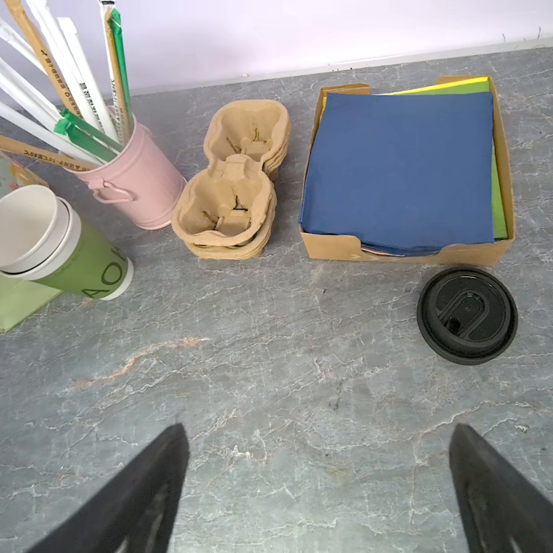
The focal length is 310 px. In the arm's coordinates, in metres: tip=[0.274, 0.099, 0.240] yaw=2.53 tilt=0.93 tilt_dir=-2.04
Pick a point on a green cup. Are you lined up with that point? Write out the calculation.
Green cup: at (85, 271)
Spot straight below the gripper: (356, 431)
Offset right in the image ≈ -0.279 m
Offset up in the image ≈ 0.147 m
Image right, in the arm's axes = (cos(yaw), sin(yaw)) = (cos(2.53), sin(2.53)) = (-0.819, 0.574)
Image up, in the arm's axes = (-sin(yaw), cos(yaw)) = (-0.574, -0.819)
Move = offset right × image right + offset up × image up = -0.279 × (-0.819, 0.574) + 0.147 × (-0.574, -0.819) = (0.144, -0.281) m
Goal = tip + move = (0.274, 0.099) + (0.144, -0.281) = (0.418, -0.182) m
Distance to move = √(0.144² + (-0.281)²) = 0.316 m
Lined up (within 0.02 m)? 0.316 ≥ 0.02, so no
